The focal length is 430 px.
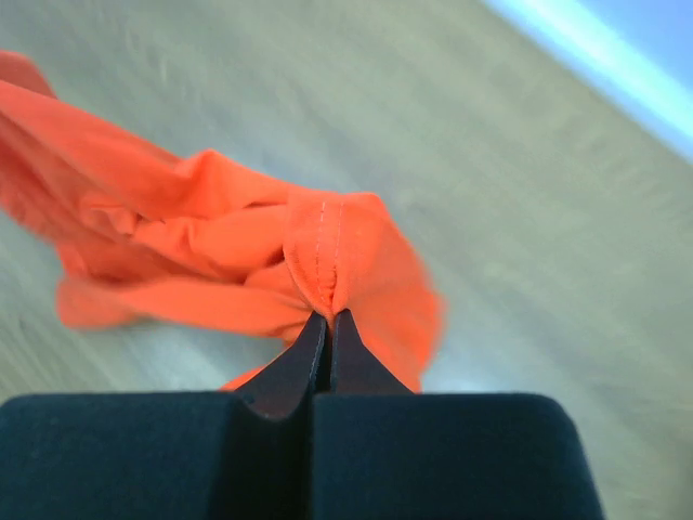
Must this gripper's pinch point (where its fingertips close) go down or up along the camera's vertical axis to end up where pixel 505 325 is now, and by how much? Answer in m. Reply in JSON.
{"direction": "down", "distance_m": 0.038}

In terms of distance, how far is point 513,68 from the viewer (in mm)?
446

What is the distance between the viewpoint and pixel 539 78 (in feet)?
1.46

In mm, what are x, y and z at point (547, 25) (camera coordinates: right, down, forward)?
(214, -256, 456)

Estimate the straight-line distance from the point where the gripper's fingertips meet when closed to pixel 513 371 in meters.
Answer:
0.29

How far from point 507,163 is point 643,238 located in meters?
0.15

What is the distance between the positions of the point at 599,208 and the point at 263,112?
35.0 centimetres

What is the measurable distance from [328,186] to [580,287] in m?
0.26

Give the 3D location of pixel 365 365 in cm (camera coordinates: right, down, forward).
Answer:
(0.4, 2.2, 9.4)

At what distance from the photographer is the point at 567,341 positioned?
391 mm

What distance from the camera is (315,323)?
0.13 meters

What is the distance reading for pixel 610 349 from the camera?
0.39 metres

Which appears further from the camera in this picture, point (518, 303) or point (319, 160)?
point (319, 160)

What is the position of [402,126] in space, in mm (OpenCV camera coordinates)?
(55, -140, 436)

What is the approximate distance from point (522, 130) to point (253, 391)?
17.05 inches

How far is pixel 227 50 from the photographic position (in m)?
0.46

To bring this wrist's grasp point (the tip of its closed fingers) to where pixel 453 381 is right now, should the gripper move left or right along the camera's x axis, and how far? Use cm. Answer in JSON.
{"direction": "right", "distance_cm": 10.0}

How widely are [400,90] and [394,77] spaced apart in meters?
0.02

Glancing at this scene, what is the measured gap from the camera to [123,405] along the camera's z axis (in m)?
0.03

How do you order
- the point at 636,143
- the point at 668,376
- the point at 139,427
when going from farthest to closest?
the point at 636,143, the point at 668,376, the point at 139,427

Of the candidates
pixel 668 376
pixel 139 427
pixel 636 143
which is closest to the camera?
pixel 139 427

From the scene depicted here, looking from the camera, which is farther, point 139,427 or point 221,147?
point 221,147

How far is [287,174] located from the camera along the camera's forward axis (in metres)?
0.43

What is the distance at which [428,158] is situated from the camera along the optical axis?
1.407ft

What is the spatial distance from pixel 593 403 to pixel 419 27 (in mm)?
414

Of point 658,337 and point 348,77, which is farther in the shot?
point 348,77

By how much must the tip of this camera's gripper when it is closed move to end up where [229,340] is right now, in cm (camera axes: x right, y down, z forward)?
(-10.7, 5.3, 25.0)
